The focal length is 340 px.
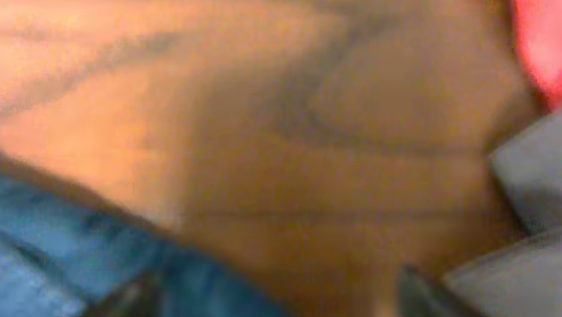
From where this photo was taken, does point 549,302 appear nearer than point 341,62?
Yes

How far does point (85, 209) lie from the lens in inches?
4.62

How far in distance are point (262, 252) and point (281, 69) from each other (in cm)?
6.5

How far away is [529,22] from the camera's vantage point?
0.366ft

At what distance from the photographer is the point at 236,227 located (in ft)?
0.387

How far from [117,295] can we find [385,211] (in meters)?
0.087

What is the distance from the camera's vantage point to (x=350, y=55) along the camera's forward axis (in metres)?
0.122

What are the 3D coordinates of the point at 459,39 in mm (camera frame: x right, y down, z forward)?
(64, -42, 122)

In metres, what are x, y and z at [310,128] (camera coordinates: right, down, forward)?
(0.010, -0.011, 0.120)

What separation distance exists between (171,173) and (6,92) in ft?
0.218

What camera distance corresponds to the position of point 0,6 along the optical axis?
4.78 inches

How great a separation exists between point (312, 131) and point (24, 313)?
117mm

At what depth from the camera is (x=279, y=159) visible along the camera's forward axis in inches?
4.70

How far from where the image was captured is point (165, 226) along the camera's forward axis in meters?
0.118

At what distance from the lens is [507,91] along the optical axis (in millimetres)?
121

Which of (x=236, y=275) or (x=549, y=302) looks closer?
(x=549, y=302)

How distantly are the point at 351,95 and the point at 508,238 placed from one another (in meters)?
0.075

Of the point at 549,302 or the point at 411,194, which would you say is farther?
the point at 411,194

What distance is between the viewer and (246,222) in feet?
0.387

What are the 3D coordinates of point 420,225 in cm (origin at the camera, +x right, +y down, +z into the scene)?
(4.9, 2.4, 11.9)

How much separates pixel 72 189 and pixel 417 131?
0.124m
